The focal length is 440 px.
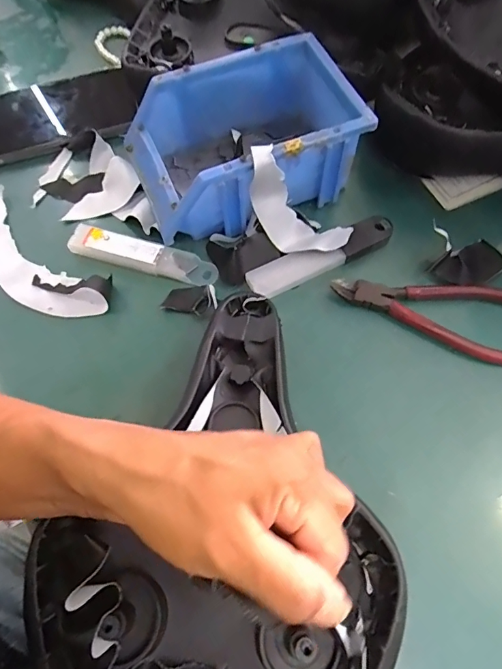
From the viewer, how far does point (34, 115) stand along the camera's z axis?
0.42 metres

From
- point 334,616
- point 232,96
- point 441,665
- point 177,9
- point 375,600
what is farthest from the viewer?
point 177,9

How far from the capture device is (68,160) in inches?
16.54

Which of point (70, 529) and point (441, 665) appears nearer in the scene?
point (70, 529)

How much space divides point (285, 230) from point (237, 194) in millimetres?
57

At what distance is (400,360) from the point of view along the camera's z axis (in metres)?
0.33

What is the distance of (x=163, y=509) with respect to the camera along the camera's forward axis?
163 mm

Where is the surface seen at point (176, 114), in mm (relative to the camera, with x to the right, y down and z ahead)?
(-64, -192, 380)

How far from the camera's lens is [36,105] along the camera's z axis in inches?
16.77

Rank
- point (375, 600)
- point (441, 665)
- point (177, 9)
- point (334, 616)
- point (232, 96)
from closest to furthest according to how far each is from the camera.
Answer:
1. point (334, 616)
2. point (375, 600)
3. point (441, 665)
4. point (232, 96)
5. point (177, 9)

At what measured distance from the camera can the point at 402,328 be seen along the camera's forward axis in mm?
339

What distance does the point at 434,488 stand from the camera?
12.38 inches

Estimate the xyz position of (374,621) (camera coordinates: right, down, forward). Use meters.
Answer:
(0.060, 0.140, 0.213)

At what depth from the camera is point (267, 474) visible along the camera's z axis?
0.17 meters

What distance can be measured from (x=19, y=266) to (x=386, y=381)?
31.5 cm

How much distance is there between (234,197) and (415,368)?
189 mm

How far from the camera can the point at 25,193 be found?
0.40 metres

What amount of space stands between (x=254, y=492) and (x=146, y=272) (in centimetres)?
23.8

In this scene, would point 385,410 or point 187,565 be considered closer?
point 187,565

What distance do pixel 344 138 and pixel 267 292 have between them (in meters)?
0.13

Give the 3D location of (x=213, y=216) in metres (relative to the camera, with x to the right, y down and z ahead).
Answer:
(-0.030, -0.095, 0.351)

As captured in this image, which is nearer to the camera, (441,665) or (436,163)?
(441,665)

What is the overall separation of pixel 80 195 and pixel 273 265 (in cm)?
19.5
